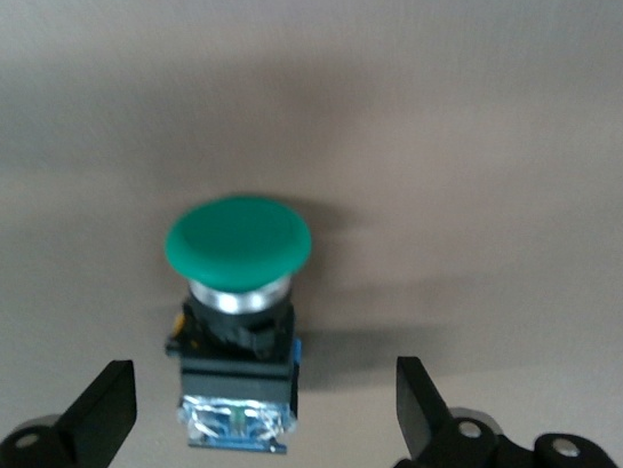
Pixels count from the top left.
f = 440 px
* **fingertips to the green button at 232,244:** 7 cm
